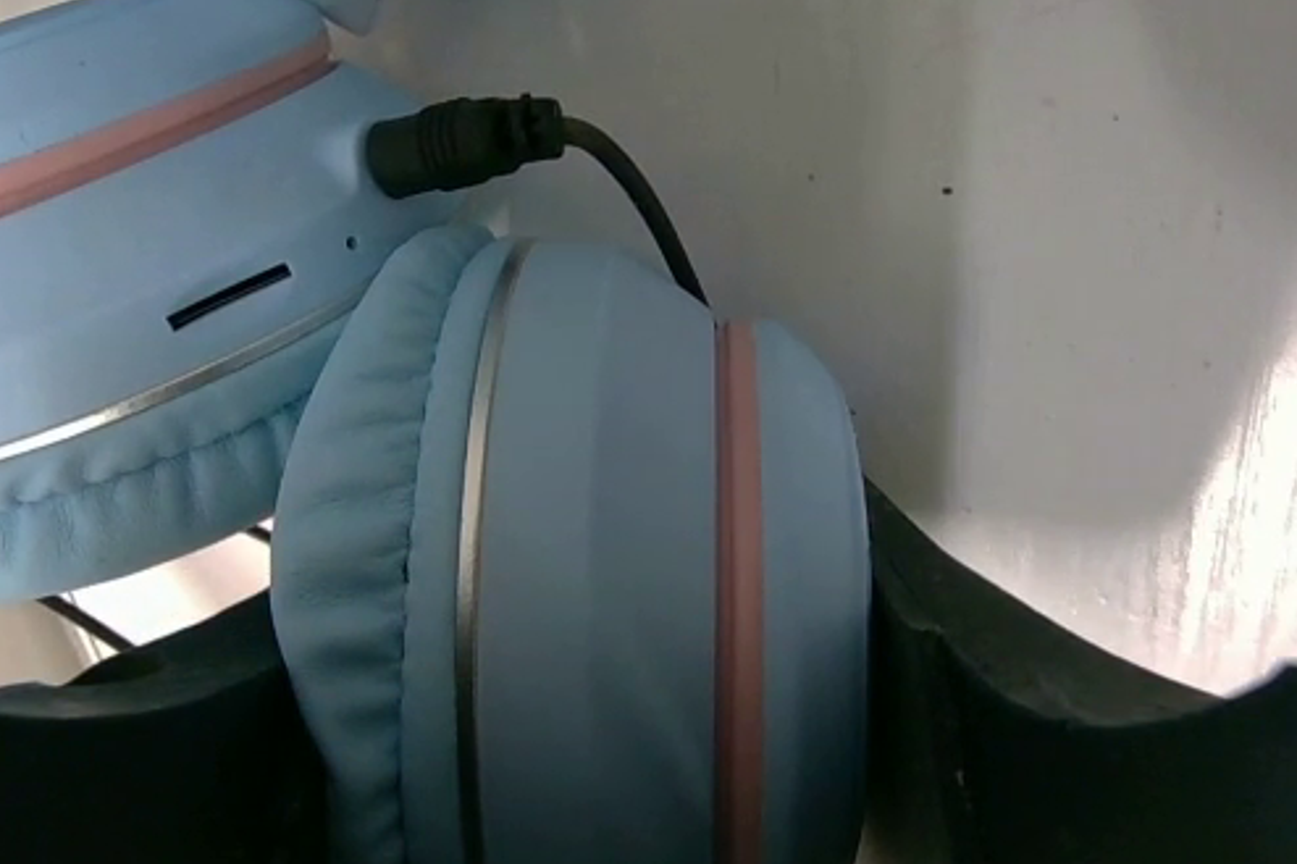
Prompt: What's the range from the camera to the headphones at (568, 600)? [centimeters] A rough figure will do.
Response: Around 8 cm.

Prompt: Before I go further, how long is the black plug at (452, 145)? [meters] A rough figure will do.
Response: About 0.02 m, I think.

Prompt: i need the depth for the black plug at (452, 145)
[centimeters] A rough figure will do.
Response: Maybe 11 cm.

